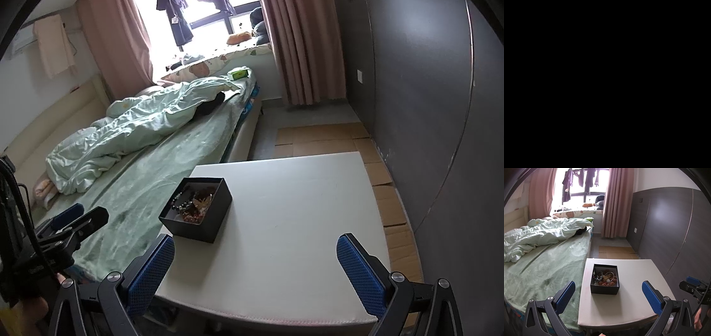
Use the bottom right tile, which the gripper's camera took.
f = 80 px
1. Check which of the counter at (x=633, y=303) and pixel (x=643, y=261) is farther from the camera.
pixel (x=643, y=261)
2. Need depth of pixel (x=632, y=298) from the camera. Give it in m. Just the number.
0.279
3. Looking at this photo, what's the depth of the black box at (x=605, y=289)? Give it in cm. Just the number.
26.9
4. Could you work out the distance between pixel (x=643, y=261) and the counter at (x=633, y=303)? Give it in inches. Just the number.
12.1
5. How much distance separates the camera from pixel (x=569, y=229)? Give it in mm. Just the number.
698
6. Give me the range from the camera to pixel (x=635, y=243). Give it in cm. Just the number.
143.0
